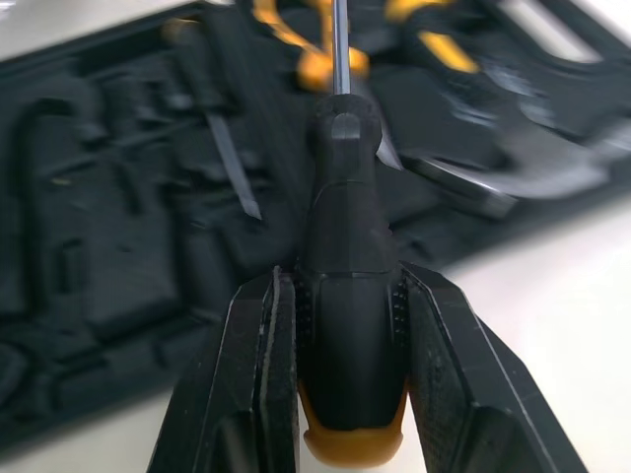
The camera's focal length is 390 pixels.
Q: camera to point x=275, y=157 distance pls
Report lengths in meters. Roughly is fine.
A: Looks like 0.19 metres.
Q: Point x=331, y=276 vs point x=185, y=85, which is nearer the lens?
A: Going with point x=331, y=276.
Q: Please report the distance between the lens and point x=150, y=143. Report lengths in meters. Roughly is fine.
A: Looks like 0.23 metres.
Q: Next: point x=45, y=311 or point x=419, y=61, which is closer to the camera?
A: Point x=45, y=311, by the look of it.
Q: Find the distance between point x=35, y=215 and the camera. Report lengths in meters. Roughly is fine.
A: It's 0.21 metres away.
